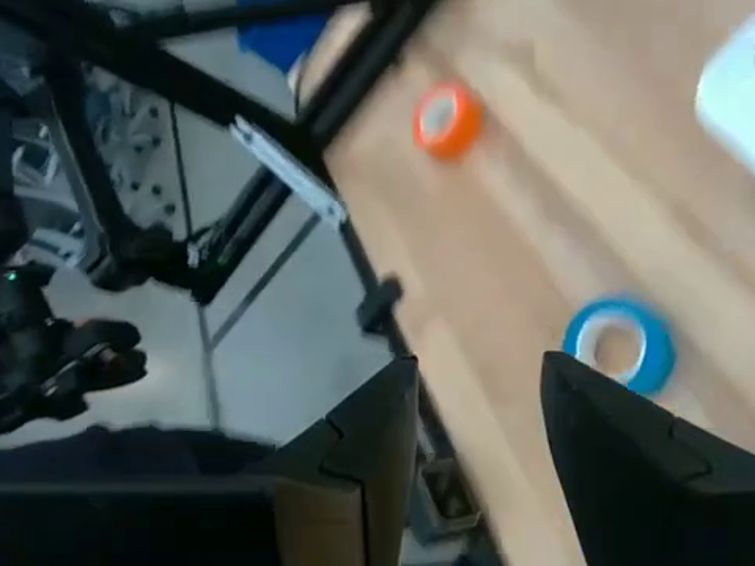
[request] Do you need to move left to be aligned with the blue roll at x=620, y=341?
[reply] nope
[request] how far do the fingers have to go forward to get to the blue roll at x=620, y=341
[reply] approximately 18.0 centimetres
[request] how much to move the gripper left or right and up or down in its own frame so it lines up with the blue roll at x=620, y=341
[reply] right by 10.5 centimetres; down by 8.3 centimetres
